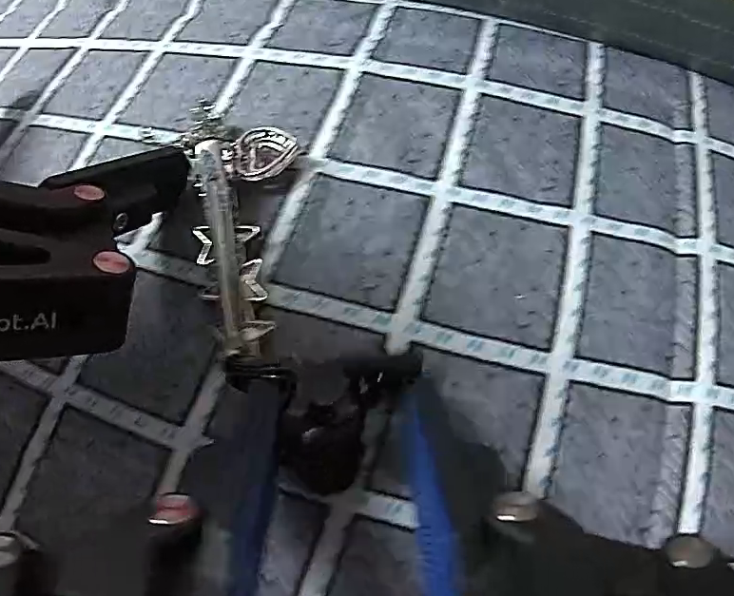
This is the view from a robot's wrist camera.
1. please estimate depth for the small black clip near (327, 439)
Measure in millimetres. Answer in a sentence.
The distance from the camera to the small black clip near (327, 439) is 116 millimetres.
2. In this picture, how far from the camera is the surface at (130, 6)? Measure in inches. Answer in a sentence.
From the viewpoint of this photo, the surface at (130, 6) is 8.5 inches away.
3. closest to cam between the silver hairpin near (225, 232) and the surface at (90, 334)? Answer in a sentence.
Checking the silver hairpin near (225, 232) against the surface at (90, 334), the one with less depth is the surface at (90, 334).
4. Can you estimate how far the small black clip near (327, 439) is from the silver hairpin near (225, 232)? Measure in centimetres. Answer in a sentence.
The actual distance between the silver hairpin near (225, 232) and the small black clip near (327, 439) is close to 6.2 centimetres.
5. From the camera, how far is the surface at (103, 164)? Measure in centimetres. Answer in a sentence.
The z-distance from the camera to the surface at (103, 164) is 13.4 centimetres.
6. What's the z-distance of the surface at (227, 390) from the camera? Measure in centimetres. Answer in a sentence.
The distance from the camera to the surface at (227, 390) is 13.7 centimetres.
